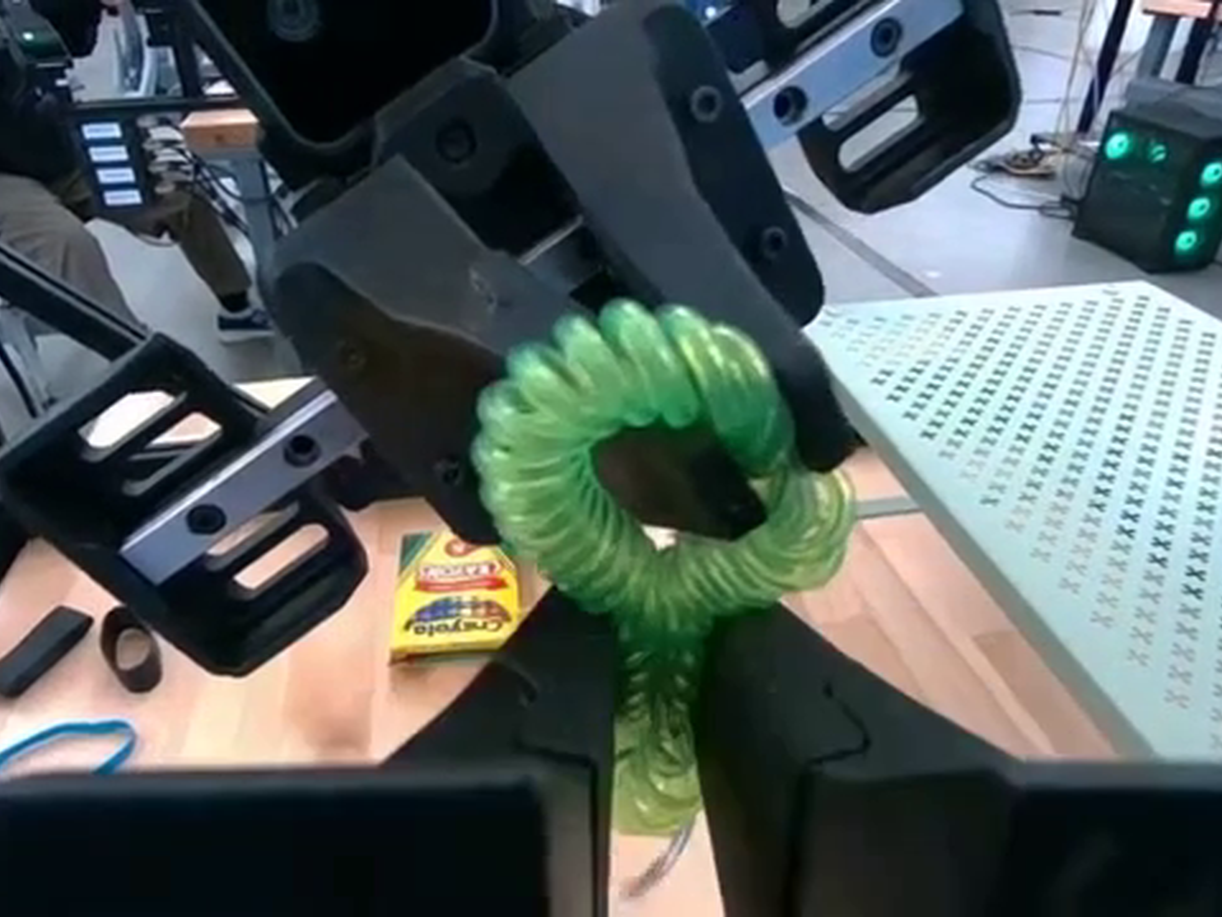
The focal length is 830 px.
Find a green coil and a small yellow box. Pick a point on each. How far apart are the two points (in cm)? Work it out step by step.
Green coil: at (637, 370), depth ≈ 7.8 cm
Small yellow box: at (456, 574), depth ≈ 49.8 cm
Offset across the image ≈ 11.0 cm
Depth offset = 49.8 − 7.8 = 42.0 cm
Total distance = √(offset across the image² + depth offset²) = √(11.0² + 42.0²) = 43.4 cm
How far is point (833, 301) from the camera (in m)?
2.803
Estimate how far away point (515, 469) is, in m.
0.086
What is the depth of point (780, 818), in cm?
6.7
